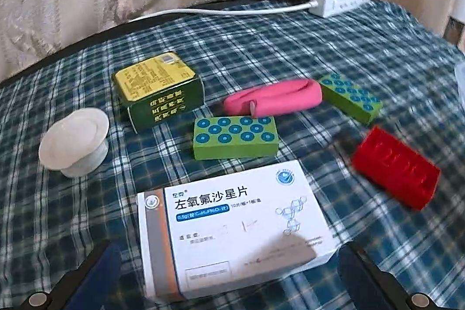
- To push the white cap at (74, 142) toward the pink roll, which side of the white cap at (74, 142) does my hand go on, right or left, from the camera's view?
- left
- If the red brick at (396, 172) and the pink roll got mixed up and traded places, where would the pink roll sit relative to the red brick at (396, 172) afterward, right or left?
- right
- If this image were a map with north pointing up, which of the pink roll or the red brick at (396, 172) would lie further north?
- the pink roll
